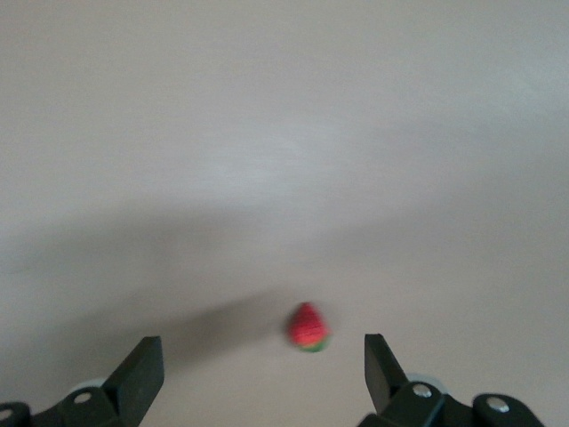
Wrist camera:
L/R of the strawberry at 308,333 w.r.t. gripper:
Right.
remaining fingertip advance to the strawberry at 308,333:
10.5cm.
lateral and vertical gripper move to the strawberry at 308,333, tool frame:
2.9cm right, then 4.7cm down.
